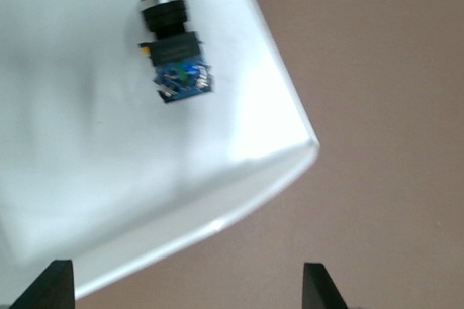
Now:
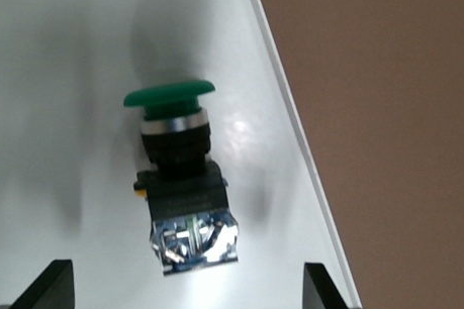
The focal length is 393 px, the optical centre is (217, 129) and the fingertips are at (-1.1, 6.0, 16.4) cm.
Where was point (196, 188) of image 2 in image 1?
[179, 41]
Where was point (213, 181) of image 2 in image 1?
[190, 36]
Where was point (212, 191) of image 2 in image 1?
[190, 43]
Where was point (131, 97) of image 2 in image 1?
out of view
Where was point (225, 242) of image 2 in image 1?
[203, 79]
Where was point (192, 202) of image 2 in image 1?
[177, 51]
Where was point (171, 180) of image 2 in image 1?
[163, 38]
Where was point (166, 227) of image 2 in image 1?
[163, 71]
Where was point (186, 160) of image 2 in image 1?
[170, 23]
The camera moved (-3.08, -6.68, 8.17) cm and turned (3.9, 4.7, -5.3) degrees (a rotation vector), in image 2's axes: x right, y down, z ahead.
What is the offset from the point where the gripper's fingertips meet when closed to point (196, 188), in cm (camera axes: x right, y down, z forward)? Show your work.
Match in image 1: (179, 41)
Lens distortion: small
With the camera's turn undone = (179, 41) rotated by (-3.9, -4.7, 5.3) degrees = (154, 63)
Parallax in y = 63 - 188 = -125 px
Pixels from centre = 63 - 129 = -66 px
Depth = (focal length × move down - pixels from centre × move ahead) / parallax = (393 × (-6.68) - (-66) × 8.17) / (-125) = (-2625.24 - (-539.22)) / (-125) = -2086.02 / (-125) = 16.7 cm
Right of the camera = (x - centre x) × depth / focal length = (196 - 217) × 16.7 / 393 = -0.9 cm
Down from the camera = (y - centre y) × depth / focal length = (188 - 129) × 16.7 / 393 = 2.5 cm
Offset = (right, down, depth) - fingertips = (-0.9, 2.5, 16.7) - (-1.1, 6.0, 16.4) = (0.2, -3.5, 0.3) cm
Would closing now pinch that exact spot? no
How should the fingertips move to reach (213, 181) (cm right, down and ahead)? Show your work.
Match in image 1: (190, 36)
Lens distortion: small
With the camera's turn undone = (190, 36) rotated by (-3.9, -4.7, 5.3) degrees = (165, 60)
Parallax in y = 60 - 181 = -121 px
Pixels from centre = 60 - 129 = -69 px
Depth = (focal length × move down - pixels from centre × move ahead) / parallax = (393 × (-6.68) - (-69) × 8.17) / (-121) = (-2625.24 - (-563.73)) / (-121) = -2061.51 / (-121) = 17.0 cm
Right of the camera = (x - centre x) × depth / focal length = (213 - 217) × 17.0 / 393 = -0.2 cm
Down from the camera = (y - centre y) × depth / focal length = (181 - 129) × 17.0 / 393 = 2.2 cm
Offset = (right, down, depth) - fingertips = (-0.2, 2.2, 17.0) - (-1.1, 6.0, 16.4) = (0.9, -3.8, 0.6) cm
Would closing now pinch that exact spot? no
